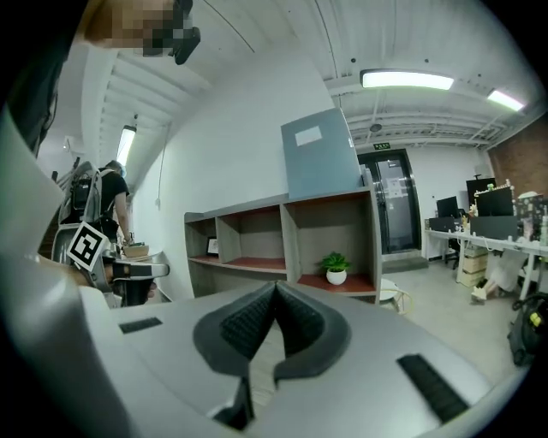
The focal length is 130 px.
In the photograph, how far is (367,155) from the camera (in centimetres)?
257.1

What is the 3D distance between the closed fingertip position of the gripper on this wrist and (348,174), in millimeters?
386

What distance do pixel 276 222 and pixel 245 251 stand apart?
22.7 cm

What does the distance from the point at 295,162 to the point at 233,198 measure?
39.4 centimetres

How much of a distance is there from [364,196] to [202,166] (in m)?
0.982

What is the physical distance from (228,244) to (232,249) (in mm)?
37

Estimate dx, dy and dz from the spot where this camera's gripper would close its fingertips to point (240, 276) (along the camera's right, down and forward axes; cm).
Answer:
(-18.4, 26.1, 54.6)

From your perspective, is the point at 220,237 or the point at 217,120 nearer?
the point at 220,237

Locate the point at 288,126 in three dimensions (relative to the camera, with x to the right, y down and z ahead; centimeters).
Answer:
(5.2, -36.0, 43.7)

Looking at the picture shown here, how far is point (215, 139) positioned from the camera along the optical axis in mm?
777

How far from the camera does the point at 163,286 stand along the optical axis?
1.261m

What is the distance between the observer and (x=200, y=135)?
88.1 centimetres

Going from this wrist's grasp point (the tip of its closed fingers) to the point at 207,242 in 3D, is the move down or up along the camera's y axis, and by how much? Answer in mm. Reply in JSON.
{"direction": "down", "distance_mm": 98}

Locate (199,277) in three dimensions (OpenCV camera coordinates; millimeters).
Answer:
(-479, 369, 702)

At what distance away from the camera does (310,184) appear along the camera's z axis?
1.334 feet

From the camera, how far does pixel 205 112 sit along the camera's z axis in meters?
0.898

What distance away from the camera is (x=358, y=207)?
405mm

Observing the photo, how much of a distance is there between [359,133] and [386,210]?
1.788 meters

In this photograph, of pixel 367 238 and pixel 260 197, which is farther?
pixel 260 197

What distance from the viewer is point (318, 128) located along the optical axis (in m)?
0.386

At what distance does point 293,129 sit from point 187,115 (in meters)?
1.565

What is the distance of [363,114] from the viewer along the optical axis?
1505 mm

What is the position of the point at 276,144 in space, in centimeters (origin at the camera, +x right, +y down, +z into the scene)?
(0.7, -35.5, 56.4)

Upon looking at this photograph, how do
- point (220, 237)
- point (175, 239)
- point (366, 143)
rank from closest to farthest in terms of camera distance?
point (220, 237)
point (175, 239)
point (366, 143)

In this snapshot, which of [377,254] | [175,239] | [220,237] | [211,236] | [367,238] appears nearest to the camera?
[377,254]

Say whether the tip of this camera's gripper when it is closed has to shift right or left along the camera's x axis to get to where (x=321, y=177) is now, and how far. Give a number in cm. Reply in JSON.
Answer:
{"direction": "right", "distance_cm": 15.4}

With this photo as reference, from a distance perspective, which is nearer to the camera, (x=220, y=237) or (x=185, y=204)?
(x=220, y=237)
